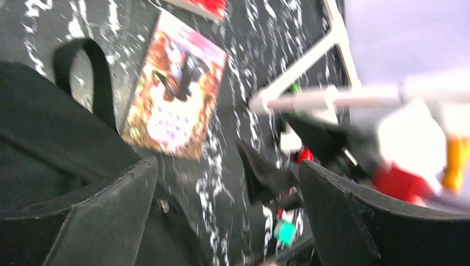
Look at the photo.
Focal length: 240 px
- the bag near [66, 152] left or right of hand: left
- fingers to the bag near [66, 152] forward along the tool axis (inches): 2.1
